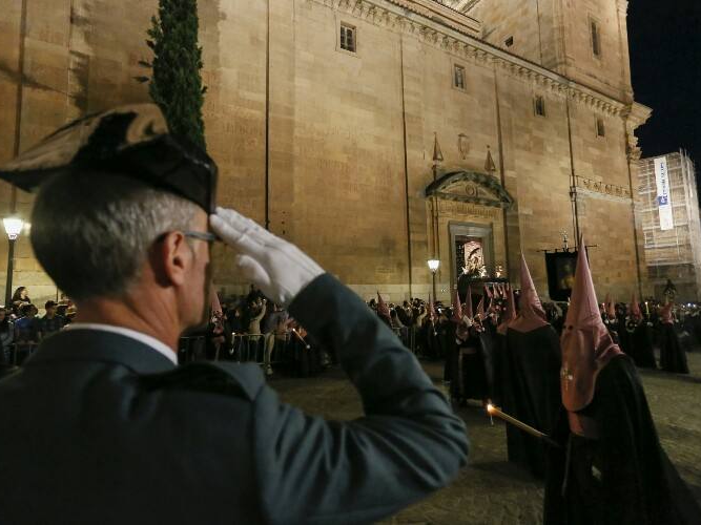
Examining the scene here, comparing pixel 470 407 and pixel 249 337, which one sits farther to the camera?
pixel 249 337

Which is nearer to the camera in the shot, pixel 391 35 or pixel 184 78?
pixel 184 78

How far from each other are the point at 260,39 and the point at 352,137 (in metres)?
4.87

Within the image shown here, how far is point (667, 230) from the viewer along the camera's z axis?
32973 mm

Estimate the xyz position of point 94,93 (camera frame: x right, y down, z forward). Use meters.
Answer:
(-7.79, -5.12, 12.61)

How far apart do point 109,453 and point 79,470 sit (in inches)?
2.4

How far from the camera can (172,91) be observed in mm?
11111

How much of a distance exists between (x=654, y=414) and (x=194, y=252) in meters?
8.88

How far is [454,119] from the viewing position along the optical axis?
20.1m

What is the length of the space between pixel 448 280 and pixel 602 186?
14.6 metres

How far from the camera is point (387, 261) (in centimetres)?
1709

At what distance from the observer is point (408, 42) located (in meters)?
18.9

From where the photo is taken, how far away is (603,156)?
26.2 metres

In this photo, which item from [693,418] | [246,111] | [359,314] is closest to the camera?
[359,314]

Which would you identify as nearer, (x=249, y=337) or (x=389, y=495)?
(x=389, y=495)

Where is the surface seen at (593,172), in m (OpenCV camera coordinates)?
(14.77, -5.46, 25.46)

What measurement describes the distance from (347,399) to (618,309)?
13415 millimetres

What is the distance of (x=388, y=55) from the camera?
1828 cm

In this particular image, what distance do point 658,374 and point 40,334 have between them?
15.2m

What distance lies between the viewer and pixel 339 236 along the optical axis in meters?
16.2

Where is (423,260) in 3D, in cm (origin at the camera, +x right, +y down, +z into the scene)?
(311, -6, 1788)

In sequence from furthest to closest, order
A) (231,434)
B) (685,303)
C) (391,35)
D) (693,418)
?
(685,303) → (391,35) → (693,418) → (231,434)

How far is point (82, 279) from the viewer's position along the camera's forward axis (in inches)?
37.2
